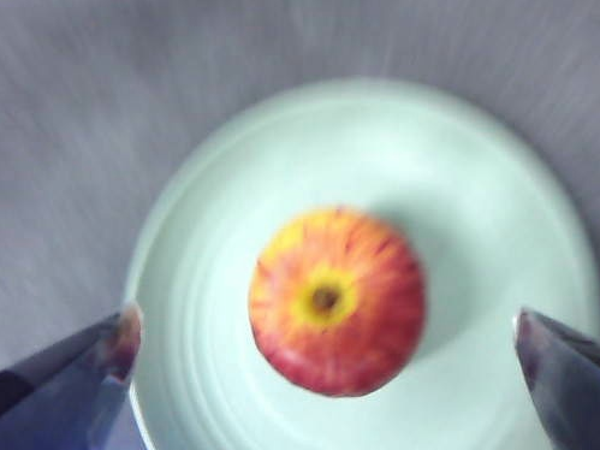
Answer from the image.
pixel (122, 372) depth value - 0.10 m
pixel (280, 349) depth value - 0.18 m
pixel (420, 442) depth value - 0.23 m
